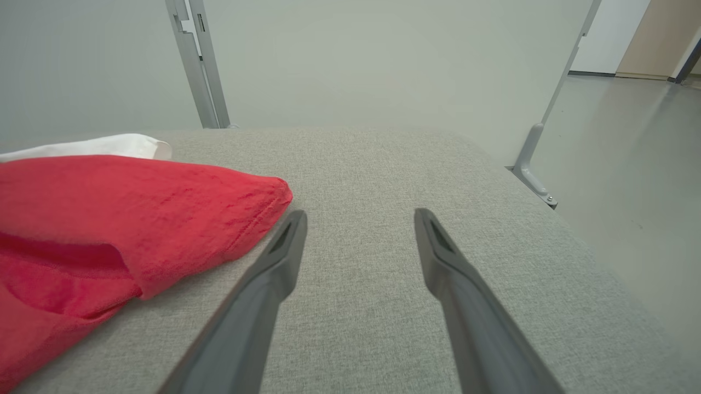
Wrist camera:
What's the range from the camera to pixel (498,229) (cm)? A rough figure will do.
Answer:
27
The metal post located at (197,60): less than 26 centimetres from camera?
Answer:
no
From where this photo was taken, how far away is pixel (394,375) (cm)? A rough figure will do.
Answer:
16
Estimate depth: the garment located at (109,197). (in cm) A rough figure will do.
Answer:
17
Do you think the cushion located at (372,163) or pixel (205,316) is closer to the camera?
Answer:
pixel (205,316)
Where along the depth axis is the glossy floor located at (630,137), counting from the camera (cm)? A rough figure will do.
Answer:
157
